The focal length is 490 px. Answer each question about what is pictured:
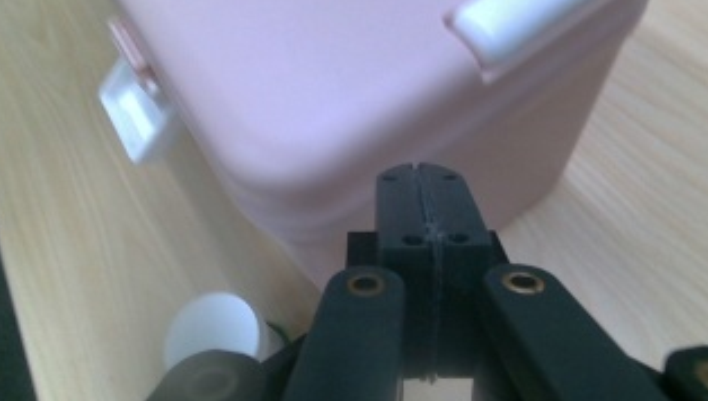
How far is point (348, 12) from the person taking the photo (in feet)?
0.442

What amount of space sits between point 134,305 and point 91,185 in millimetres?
92

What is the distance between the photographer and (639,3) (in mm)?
151

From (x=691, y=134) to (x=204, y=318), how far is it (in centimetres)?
27.4

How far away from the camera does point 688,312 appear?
229 millimetres

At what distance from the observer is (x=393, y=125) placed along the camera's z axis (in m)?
0.127

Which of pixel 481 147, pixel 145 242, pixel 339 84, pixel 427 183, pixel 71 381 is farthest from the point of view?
pixel 145 242

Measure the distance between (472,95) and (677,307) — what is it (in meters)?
0.175

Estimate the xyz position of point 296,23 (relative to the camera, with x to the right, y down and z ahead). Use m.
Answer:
(-0.016, -0.050, 0.136)

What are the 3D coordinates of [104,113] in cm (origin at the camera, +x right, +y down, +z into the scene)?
(-17.5, -6.1, 34.8)

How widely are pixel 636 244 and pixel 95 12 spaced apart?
0.428m

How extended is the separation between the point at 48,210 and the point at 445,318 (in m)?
0.313

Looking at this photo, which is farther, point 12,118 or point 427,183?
point 12,118

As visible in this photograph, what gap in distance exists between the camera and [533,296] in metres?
0.068

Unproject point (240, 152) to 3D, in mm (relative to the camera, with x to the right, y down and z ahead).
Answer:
(-29, -13, 127)

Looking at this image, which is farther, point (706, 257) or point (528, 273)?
point (706, 257)

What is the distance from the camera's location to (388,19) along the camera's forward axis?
132 mm

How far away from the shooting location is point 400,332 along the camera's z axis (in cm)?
6.3

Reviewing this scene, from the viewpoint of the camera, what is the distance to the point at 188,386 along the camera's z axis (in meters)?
0.057

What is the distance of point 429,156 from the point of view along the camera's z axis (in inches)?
5.31

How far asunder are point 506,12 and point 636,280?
0.175 metres

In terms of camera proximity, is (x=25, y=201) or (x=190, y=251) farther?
(x=25, y=201)

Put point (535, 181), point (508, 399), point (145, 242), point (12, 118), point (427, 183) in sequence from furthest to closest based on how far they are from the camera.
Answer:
point (12, 118), point (145, 242), point (535, 181), point (427, 183), point (508, 399)
